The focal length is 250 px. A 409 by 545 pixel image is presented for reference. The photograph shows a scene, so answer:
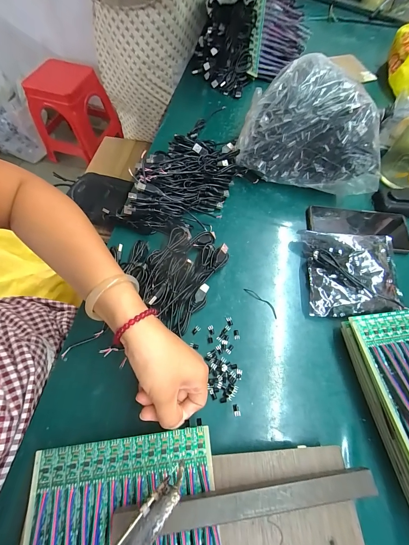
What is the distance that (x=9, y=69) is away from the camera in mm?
1322

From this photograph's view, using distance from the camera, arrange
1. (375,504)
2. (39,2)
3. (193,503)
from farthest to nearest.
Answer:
(39,2)
(375,504)
(193,503)

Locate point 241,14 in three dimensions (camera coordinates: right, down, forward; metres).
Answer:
(0.069, -0.485, 0.471)

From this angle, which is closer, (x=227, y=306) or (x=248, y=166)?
(x=227, y=306)

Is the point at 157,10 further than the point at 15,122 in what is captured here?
No

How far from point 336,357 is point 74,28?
168.6 cm

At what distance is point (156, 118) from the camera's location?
0.686 metres

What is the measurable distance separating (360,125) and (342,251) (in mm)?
179

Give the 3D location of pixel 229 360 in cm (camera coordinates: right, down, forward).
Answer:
(3.2, 11.2, 31.8)

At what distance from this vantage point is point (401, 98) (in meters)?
0.464

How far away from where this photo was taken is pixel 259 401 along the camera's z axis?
30.1 cm

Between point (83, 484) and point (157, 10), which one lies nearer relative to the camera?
point (83, 484)

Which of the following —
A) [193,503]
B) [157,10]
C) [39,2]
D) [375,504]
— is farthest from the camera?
[39,2]

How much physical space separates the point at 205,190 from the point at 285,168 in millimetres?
145

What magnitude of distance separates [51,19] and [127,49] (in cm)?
108.4

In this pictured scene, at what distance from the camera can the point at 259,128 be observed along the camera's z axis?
398 mm

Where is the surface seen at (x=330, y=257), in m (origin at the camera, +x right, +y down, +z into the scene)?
(0.185, -0.022, 0.368)

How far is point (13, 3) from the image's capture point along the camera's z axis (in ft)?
3.829

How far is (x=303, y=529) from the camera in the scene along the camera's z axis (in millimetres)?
228

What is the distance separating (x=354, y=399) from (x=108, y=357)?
30.9cm

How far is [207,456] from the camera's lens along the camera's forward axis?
9.74 inches

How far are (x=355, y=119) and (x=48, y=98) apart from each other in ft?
4.240

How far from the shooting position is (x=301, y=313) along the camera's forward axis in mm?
354
